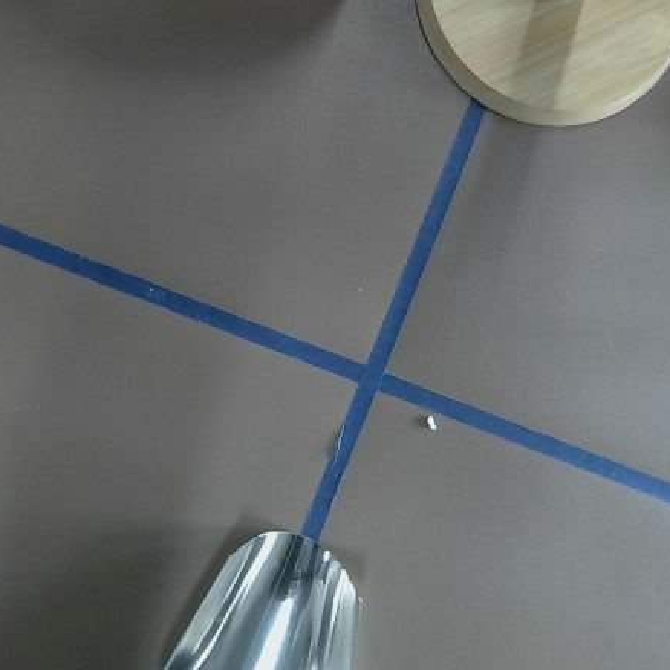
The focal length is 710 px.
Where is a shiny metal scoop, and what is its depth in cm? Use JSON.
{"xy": [277, 617], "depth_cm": 34.3}
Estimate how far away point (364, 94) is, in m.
0.374
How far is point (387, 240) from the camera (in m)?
0.372
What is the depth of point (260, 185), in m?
0.368
